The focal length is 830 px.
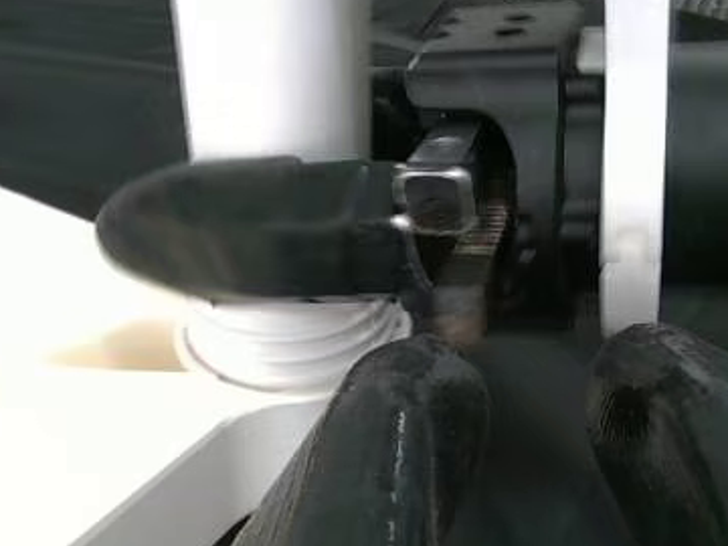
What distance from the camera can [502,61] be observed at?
0.441 feet

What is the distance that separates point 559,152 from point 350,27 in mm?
50

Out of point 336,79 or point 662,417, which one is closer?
point 662,417

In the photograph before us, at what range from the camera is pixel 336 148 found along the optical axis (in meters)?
0.16

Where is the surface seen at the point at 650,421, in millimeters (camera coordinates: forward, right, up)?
(76, 28, -14)

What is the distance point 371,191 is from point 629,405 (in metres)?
0.06

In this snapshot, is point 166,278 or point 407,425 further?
point 166,278

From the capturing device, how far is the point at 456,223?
0.407 ft

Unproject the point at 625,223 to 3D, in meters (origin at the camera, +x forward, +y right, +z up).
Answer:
(0.126, 0.041, 0.008)

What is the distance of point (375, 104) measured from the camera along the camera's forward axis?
16.7cm

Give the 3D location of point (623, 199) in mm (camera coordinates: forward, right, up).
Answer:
(125, 41, 12)

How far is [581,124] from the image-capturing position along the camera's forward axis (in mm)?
128

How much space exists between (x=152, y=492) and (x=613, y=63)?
108 millimetres

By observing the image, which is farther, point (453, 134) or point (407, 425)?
point (453, 134)

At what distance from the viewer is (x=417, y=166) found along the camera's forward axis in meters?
0.12

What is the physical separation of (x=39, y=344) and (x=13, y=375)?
0.01m

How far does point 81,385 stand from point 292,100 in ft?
0.26

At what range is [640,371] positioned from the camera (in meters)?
0.08

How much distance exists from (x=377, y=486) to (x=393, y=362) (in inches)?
0.85

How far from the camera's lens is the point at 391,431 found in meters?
0.07

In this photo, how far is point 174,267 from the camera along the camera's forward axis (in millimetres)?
143
